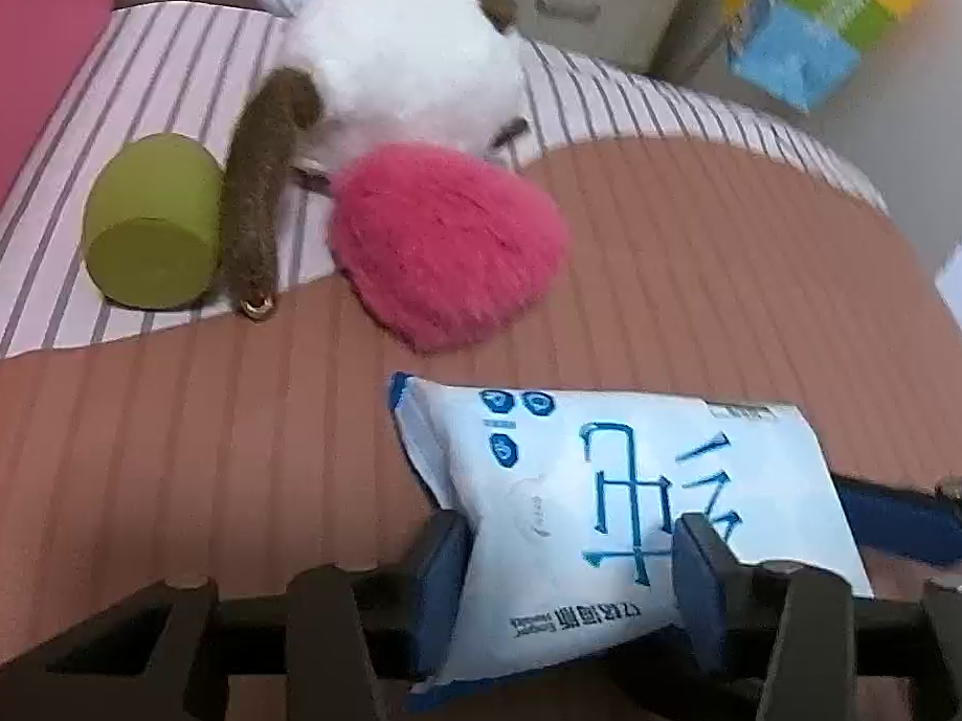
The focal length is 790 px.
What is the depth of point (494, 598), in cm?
14.7
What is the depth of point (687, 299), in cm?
26.3
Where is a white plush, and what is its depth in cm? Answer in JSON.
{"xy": [403, 52], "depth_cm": 19.9}
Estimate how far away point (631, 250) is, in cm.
27.0
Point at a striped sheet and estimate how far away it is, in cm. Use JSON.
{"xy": [171, 67], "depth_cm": 24.7}
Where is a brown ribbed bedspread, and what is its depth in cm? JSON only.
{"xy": [235, 449], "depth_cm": 16.7}
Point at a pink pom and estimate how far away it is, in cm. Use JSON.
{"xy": [444, 242], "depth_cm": 18.9}
